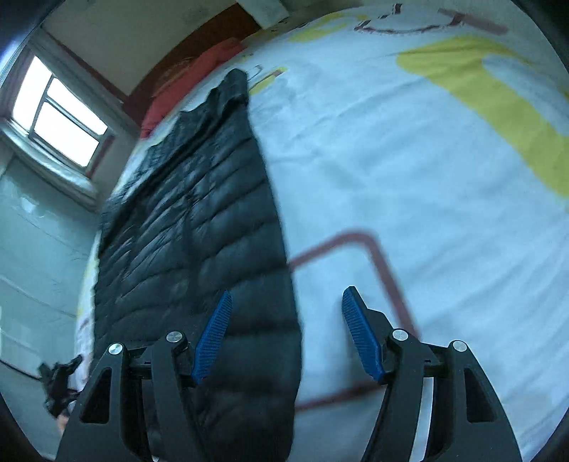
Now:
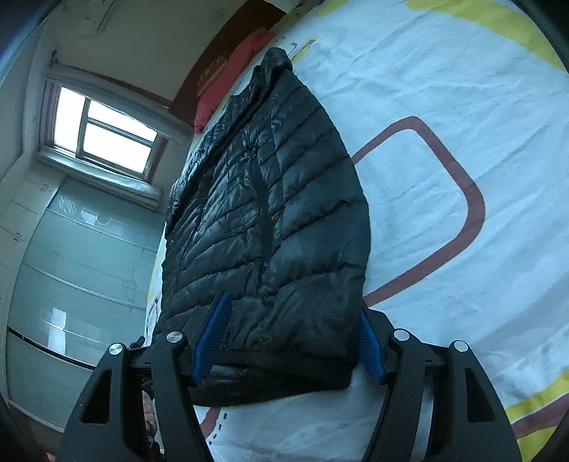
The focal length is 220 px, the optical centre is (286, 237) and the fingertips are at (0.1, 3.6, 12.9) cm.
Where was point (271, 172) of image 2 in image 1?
[205, 242]
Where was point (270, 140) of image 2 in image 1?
[207, 197]
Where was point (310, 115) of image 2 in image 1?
[252, 189]
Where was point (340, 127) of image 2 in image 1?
[285, 214]
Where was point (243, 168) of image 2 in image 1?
[177, 220]
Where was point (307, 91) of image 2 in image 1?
[256, 149]
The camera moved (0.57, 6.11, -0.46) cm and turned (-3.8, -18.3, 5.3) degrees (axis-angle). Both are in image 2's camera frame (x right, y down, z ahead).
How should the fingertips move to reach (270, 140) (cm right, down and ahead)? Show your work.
In image 1: (207, 197)
Lens distortion: too large to triangulate
Depth by eye: about 24.0 cm
Right of the camera: about -2.0 cm
Down from the camera: about -11.5 cm
From the fingertips = (right, down, depth) - fingertips = (-2.0, -11.5, 24.0) - (0.1, 3.6, 12.9) = (-2.1, -15.1, 11.1) cm
Would the fingertips close on that exact spot? no
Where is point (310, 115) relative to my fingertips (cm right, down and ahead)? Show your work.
In image 1: (252, 189)
Lens distortion: too large to triangulate
Depth by eye: about 19.1 cm
Right of the camera: about 2.3 cm
Down from the camera: about -12.0 cm
From the fingertips = (right, down, depth) - fingertips = (2.3, -12.0, 19.1) - (0.1, 3.6, 12.9) = (2.2, -15.6, 6.2) cm
Would the fingertips close on that exact spot? no
